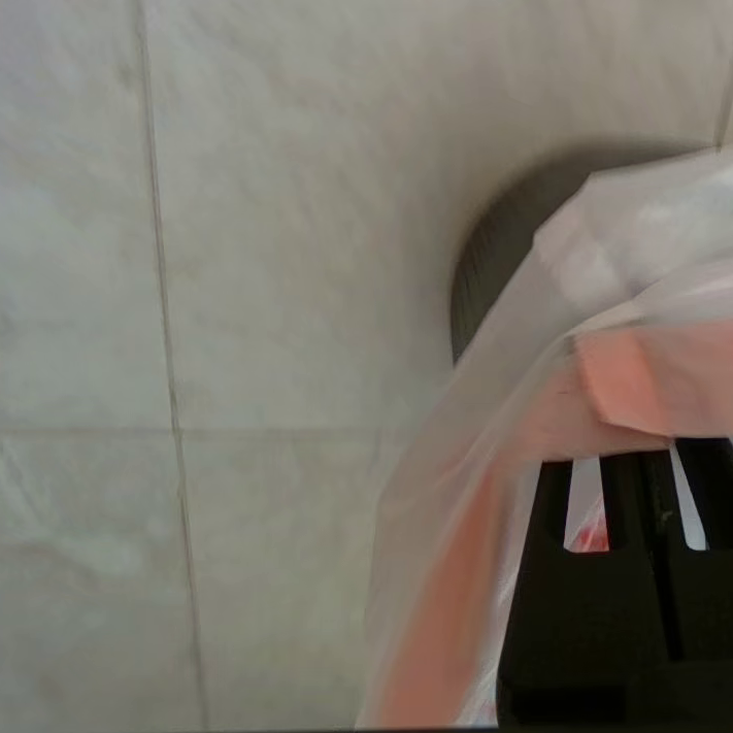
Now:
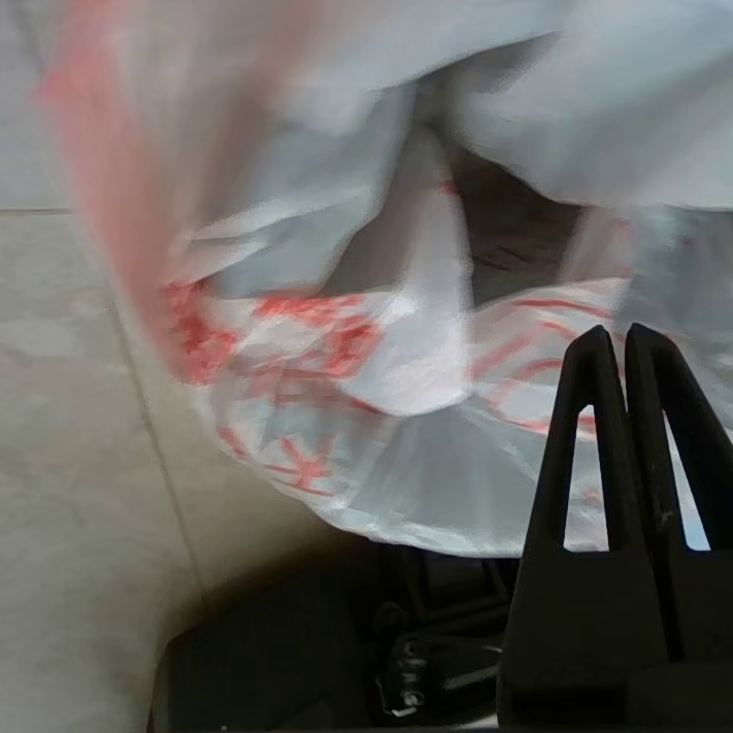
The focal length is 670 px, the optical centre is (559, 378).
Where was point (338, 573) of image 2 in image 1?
out of view
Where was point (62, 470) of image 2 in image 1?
[98, 700]
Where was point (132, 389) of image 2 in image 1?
[187, 615]
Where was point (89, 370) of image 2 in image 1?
[149, 592]
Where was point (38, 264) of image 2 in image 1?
[126, 482]
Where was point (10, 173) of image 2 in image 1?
[121, 397]
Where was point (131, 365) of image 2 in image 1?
[191, 590]
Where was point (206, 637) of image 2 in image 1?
out of view
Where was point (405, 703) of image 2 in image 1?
out of view
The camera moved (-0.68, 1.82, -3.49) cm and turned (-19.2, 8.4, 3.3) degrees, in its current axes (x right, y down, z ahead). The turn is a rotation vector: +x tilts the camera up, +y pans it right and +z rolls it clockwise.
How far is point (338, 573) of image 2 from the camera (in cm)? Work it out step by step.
Same point in image 1: out of view, so can't triangulate
Depth by eye ~ 64.4 cm
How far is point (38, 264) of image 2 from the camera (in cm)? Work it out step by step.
Same point in image 1: (126, 482)
Lens distortion: small
Corrected for the turn = (126, 482) rotated by (19.2, -8.4, -3.3) degrees = (-27, 285)
Parallax in x = -27 - 38 = -65 px
Pixels from centre = -27 - 559 = -586 px
Depth = (focal length * move right - pixels from centre * move ahead) / parallax = (670 * (-0.68) - (-586) * (-3.49)) / (-65) = (-455.6 - 2045.14) / (-65) = -2500.74 / (-65) = 38.5 cm
